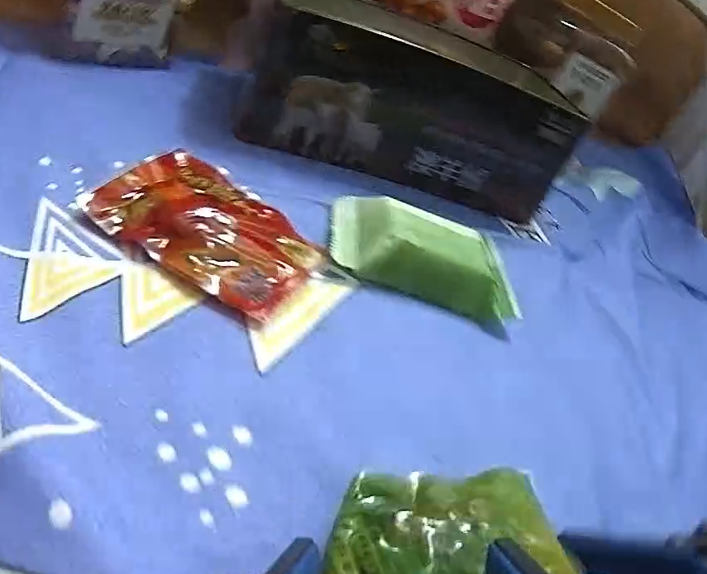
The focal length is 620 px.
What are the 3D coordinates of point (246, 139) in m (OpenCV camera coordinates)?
(-0.062, -0.086, 0.346)

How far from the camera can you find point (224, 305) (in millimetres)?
221

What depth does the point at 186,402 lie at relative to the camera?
181 mm

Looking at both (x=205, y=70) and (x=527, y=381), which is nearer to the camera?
(x=527, y=381)

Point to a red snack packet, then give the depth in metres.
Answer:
[205, 240], 0.233 metres

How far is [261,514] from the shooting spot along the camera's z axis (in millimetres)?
160

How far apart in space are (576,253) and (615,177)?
23.6 centimetres

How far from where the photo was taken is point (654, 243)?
0.489 meters

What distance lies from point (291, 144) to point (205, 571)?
259 mm

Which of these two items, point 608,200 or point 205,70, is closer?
point 205,70

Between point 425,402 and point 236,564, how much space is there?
10.2cm

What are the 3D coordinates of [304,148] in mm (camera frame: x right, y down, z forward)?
(-29, -81, 352)

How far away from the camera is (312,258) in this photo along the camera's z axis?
0.265m

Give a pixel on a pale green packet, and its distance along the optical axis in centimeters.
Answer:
[424, 253], 27.2 centimeters

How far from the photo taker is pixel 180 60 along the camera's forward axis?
42.8 cm

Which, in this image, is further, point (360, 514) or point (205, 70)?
point (205, 70)

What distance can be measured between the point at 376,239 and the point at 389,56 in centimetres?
12.2

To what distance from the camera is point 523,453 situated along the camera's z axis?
0.223 metres

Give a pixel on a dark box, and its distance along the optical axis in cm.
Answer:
[408, 116], 34.9 cm

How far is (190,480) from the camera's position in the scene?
6.29 inches
